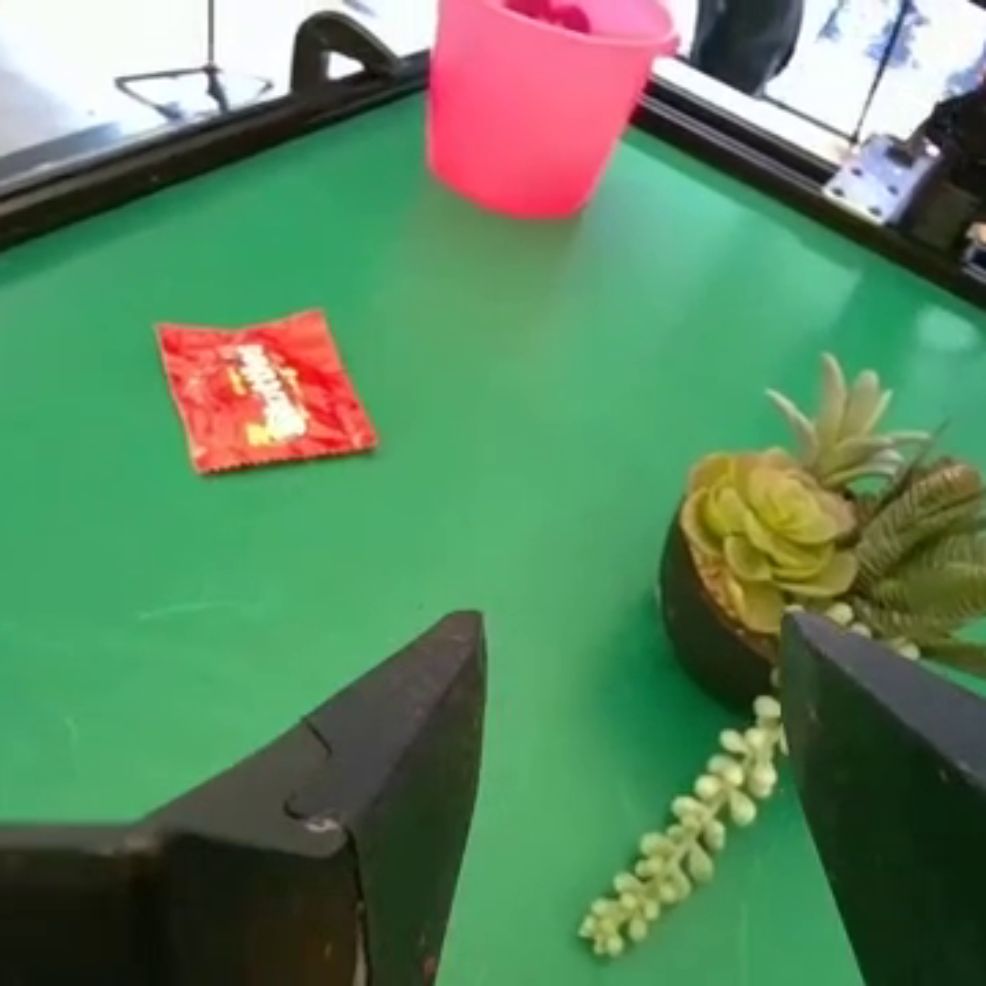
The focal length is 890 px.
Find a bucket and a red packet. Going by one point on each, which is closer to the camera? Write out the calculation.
Bucket: pixel (538, 83), depth ≈ 47.9 cm
Red packet: pixel (272, 409), depth ≈ 37.4 cm
Compare the depths: 37.4 < 47.9
Closer to the camera: red packet
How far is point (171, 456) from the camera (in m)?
0.350
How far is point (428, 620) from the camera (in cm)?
32.9
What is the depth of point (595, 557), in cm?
37.2
